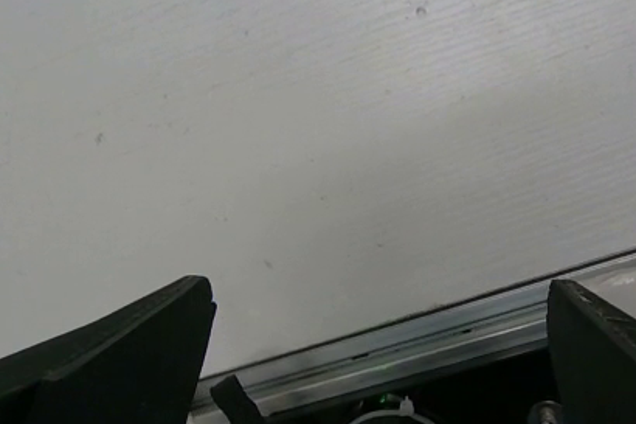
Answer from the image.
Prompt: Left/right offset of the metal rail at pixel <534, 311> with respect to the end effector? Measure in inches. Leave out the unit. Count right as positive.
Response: +2.8

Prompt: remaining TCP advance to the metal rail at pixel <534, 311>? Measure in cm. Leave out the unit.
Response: 7.1

